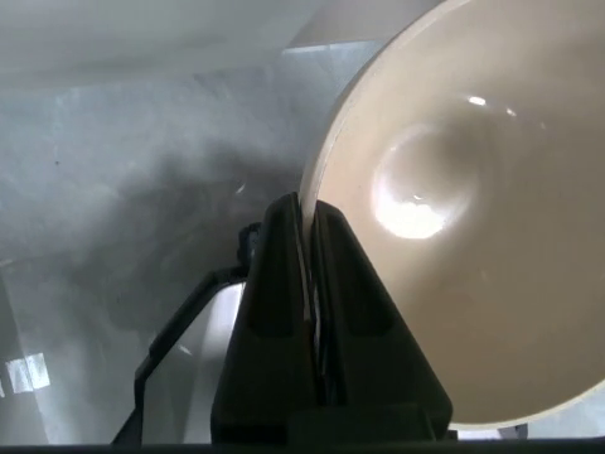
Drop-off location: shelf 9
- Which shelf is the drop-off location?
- Shelf 9
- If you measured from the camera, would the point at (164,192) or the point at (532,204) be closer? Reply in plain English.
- The point at (532,204), I think.
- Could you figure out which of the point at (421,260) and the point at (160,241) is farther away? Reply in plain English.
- Looks like the point at (160,241).
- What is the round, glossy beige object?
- It is a bowl.
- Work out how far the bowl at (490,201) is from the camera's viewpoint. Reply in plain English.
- I'd say 0.198 m.
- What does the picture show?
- A black gripper holds the rim of a shiny beige bowl above a smooth grey surface.
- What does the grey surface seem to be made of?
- Smooth concrete, it seems
